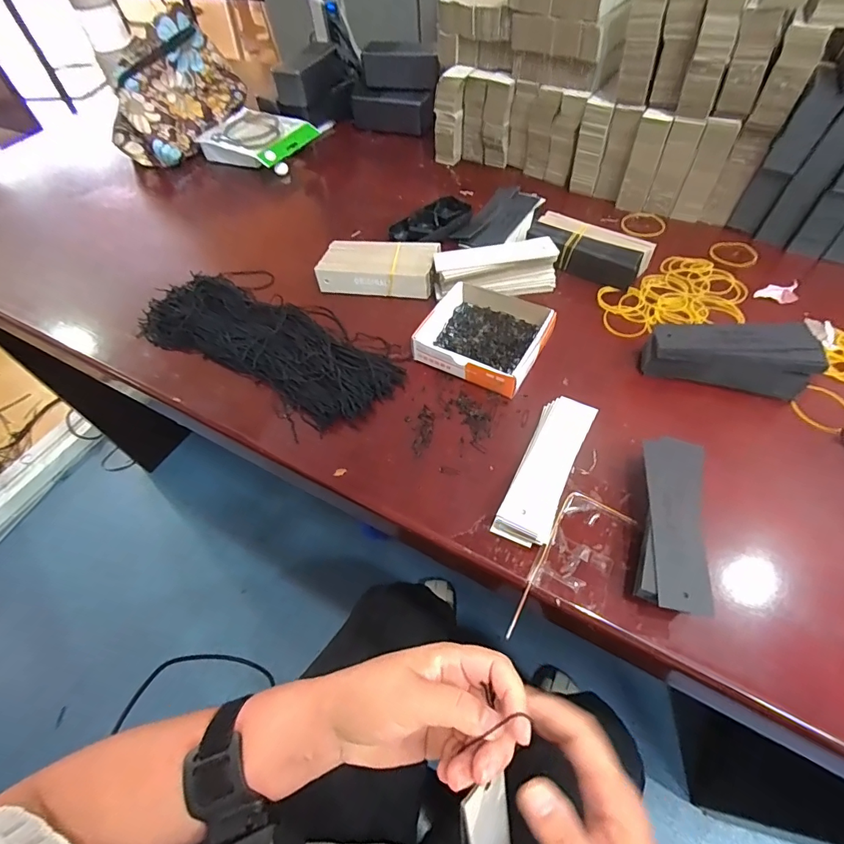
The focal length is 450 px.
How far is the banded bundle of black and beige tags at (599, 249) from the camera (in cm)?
50.9
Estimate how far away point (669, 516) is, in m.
0.307
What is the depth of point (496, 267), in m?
0.472
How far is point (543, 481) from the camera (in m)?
0.344
